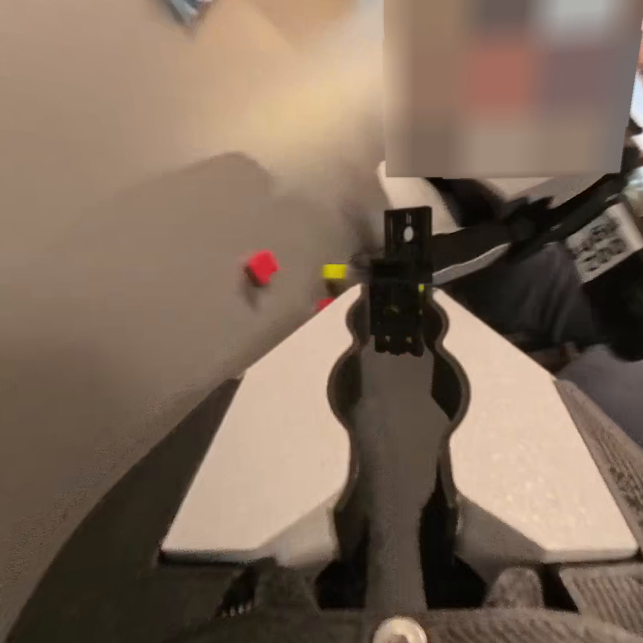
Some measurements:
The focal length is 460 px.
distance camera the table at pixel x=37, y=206 11.3 centimeters
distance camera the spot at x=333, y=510 6.9 centimeters
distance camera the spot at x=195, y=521 7.1 centimeters
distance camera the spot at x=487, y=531 6.4 centimeters
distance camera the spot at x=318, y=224 21.9 centimeters
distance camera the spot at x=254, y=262 16.3 centimeters
